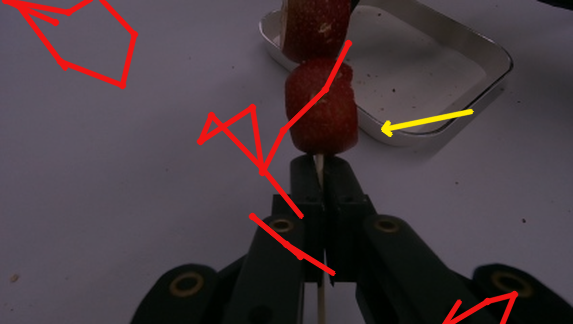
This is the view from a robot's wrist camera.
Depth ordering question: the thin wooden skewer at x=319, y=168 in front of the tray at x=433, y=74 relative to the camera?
Yes
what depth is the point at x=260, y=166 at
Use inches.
~6.2 in
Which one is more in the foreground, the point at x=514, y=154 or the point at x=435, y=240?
The point at x=435, y=240
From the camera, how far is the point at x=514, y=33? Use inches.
~11.0 in
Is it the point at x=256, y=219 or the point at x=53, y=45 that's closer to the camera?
The point at x=256, y=219
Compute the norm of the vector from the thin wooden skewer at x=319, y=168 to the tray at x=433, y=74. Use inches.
~7.0 in
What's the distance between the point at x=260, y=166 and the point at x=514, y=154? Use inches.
~6.3 in
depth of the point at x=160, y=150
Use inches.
~6.2 in
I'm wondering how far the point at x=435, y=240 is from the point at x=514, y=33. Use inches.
~10.2 in
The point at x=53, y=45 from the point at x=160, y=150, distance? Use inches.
~5.1 in
